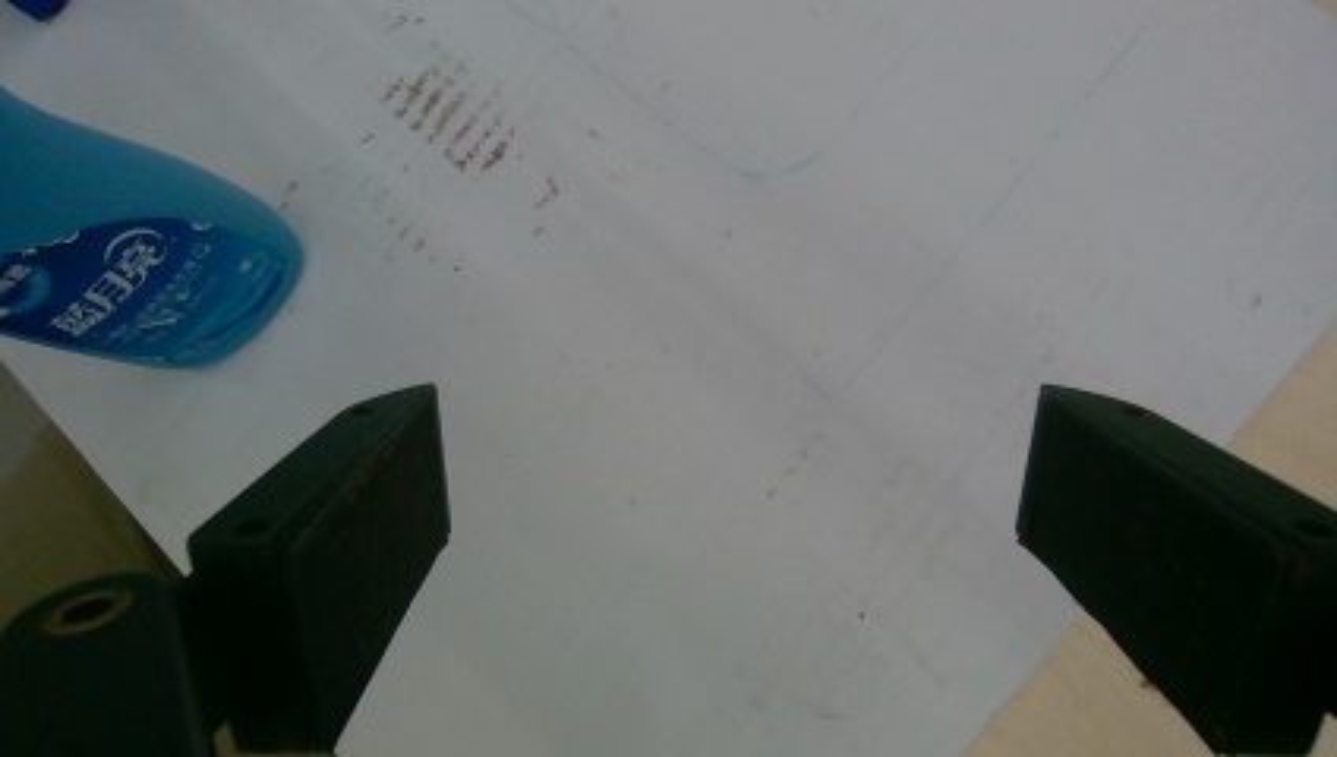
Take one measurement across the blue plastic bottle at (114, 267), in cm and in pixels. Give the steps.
Actual size ~ 8.1 cm
Opposite edges: (81, 351), (160, 155)
Size in the image = sqrt((160 - 81)**2 + (351 - 155)**2) = 211 px
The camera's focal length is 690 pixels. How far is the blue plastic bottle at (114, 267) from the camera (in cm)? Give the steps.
Depth = focal length * actual size / size in the image = 690 * 8.1 / 211 = 26.5 cm
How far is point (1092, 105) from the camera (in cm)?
28.6
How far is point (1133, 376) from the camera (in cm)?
26.8
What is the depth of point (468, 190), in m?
0.319
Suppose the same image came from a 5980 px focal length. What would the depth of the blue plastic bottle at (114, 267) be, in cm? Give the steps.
Depth = focal length * actual size / size in the image = 5980 * 8.1 / 211 = 229.6 cm
